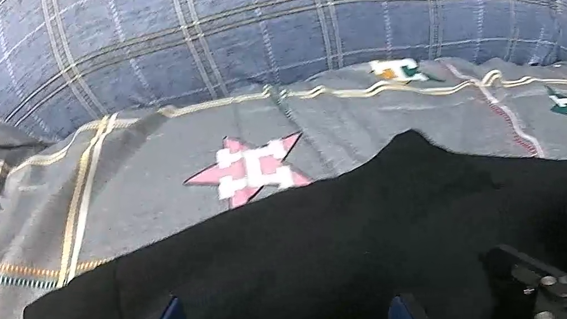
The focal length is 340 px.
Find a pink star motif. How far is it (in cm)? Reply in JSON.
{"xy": [242, 170], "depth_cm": 27.7}
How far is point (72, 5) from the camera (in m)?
0.291
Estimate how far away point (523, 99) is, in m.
0.322
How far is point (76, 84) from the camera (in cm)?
34.2
